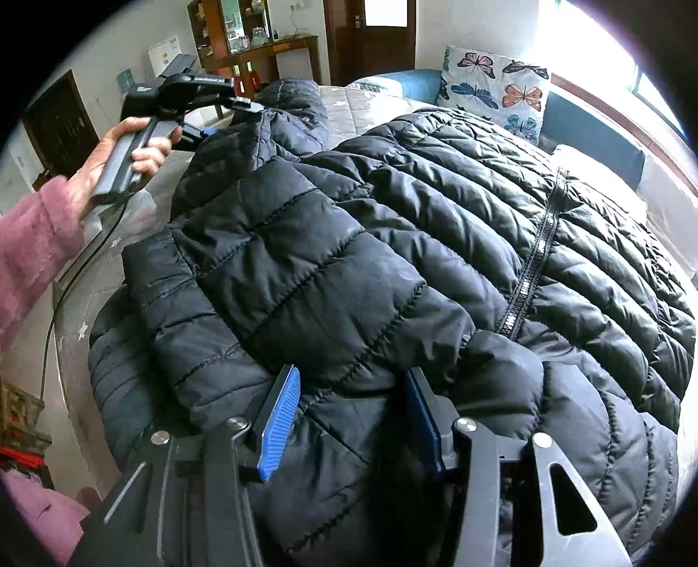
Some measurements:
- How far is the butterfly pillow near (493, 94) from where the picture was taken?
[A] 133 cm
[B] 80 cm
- B
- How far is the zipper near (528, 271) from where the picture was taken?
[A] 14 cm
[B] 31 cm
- A
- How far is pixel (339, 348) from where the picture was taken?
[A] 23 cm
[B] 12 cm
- B
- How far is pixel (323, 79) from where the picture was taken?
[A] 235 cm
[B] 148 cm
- B
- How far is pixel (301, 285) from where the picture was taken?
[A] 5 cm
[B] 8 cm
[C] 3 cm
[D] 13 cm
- D
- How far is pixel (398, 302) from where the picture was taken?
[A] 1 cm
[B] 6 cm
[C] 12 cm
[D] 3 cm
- C
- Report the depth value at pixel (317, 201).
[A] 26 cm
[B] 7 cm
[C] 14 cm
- C
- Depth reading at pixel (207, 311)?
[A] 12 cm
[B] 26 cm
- A
